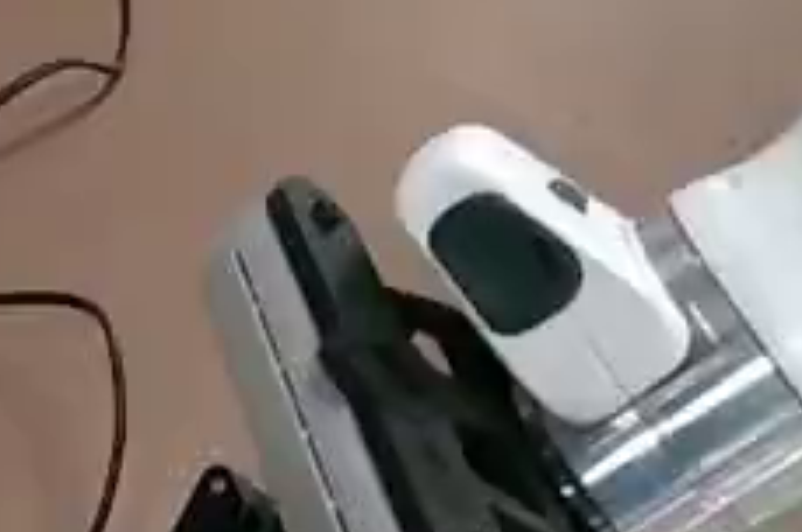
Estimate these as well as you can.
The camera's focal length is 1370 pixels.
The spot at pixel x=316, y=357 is 22.2 centimeters above the table.
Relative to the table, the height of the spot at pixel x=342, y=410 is 22.4 centimeters.
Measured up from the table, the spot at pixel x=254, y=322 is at 21.1 centimeters.
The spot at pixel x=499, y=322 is 22.6 centimeters above the table.
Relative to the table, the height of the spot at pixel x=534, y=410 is 20.9 centimeters.
